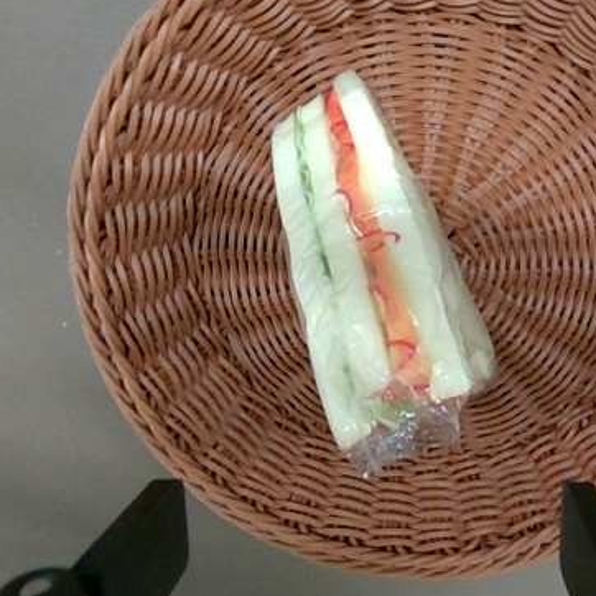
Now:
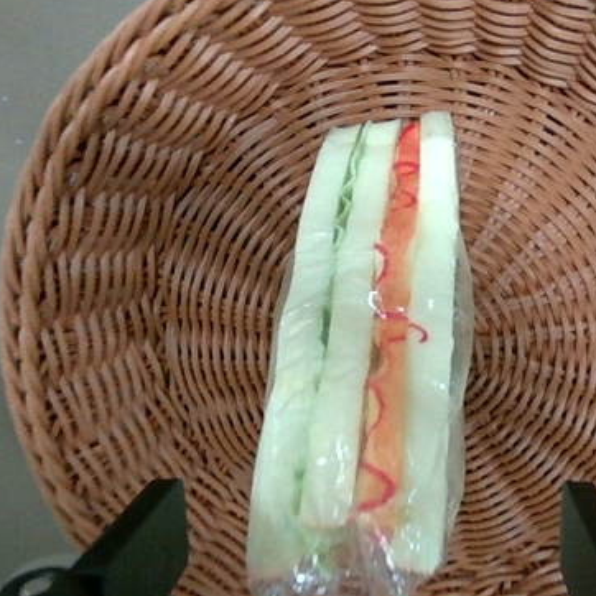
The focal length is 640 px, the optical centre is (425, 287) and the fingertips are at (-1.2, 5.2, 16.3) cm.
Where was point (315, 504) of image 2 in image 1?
[364, 380]
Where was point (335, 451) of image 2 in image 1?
[359, 336]
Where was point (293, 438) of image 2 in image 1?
[332, 347]
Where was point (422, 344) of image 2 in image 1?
[397, 243]
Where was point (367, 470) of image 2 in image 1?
[392, 345]
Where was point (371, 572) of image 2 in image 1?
[423, 408]
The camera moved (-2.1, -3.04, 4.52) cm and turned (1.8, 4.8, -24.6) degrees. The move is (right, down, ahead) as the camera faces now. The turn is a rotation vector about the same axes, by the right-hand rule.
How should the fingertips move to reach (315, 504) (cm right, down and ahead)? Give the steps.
Same point in image 1: (364, 380)
Lens distortion: small
Corrected for the turn = (364, 380) rotated by (-1.8, -4.8, 24.6) degrees = (272, 355)
Disparity in y = 355 - 504 = -149 px
Pixels from centre = 355 - 287 = 68 px
Depth = (focal length × move down - pixels from centre × move ahead) / disparity = (640 × (-3.04) - 68 × 4.52) / (-149) = (-1945.6 - 307.36) / (-149) = -2252.96 / (-149) = 15.1 cm
Right of the camera = (x - centre x) × depth / focal length = (315 - 425) × 15.1 / 640 = -2.6 cm
Down from the camera = (y - centre y) × depth / focal length = (504 - 287) × 15.1 / 640 = 5.1 cm
Offset = (right, down, depth) - fingertips = (-2.6, 5.1, 15.1) - (-1.2, 5.2, 16.3) = (-1.4, -0.1, -1.2) cm
Between the fingers? yes
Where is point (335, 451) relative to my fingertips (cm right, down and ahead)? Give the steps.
Same point in image 1: (359, 336)
Lens distortion: small
Corrected for the turn = (359, 336) rotated by (-1.8, -4.8, 24.6) degrees = (287, 313)
Disparity in y = 313 - 451 = -138 px
Pixels from centre = 313 - 287 = 26 px
Depth = (focal length × move down - pixels from centre × move ahead) / disparity = (640 × (-3.04) - 26 × 4.52) / (-138) = (-1945.6 - 117.52) / (-138) = -2063.12 / (-138) = 15.0 cm
Right of the camera = (x - centre x) × depth / focal length = (335 - 425) × 15.0 / 640 = -2.1 cm
Down from the camera = (y - centre y) × depth / focal length = (451 - 287) × 15.0 / 640 = 3.8 cm
Offset = (right, down, depth) - fingertips = (-2.1, 3.8, 15.0) - (-1.2, 5.2, 16.3) = (-0.9, -1.4, -1.3) cm
Between the fingers? maybe
